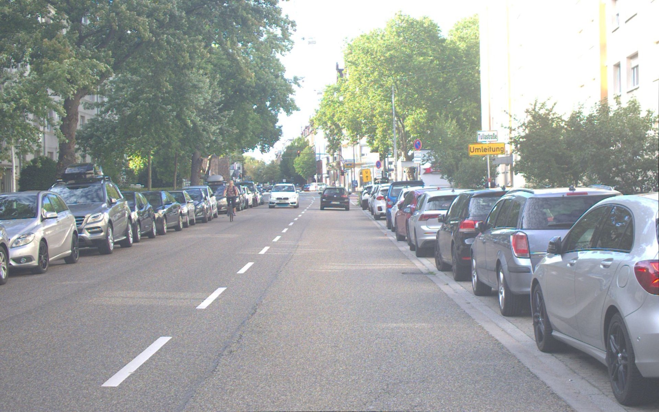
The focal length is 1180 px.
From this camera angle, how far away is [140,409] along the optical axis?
26.4 feet

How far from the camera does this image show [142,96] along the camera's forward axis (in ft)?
211

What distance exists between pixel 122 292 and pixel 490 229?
17.5 ft

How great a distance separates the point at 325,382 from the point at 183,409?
1569 millimetres

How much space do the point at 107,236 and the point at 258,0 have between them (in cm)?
2282

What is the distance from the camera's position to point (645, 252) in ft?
26.0

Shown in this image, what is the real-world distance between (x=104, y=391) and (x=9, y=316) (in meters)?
5.19

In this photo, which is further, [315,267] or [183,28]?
[183,28]

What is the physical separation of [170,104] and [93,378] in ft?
181

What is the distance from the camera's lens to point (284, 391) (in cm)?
873

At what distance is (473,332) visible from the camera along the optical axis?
41.2ft

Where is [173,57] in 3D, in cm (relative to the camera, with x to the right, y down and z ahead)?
(-591, -553, 4532)

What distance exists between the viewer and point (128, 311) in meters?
14.3

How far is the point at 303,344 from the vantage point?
1142cm

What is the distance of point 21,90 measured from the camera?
37812 millimetres

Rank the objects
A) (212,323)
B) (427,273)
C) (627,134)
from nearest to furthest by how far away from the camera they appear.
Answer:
(212,323), (427,273), (627,134)

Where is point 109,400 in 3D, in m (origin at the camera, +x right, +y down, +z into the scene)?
(-1.54, 1.40, 8.34)

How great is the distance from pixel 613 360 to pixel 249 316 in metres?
6.29

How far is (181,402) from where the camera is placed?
8.25 meters

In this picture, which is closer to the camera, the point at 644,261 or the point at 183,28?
the point at 644,261

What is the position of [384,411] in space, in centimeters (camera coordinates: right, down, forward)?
(39, 144, 810)

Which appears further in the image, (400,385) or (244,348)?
(244,348)

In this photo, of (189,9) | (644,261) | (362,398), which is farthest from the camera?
(189,9)
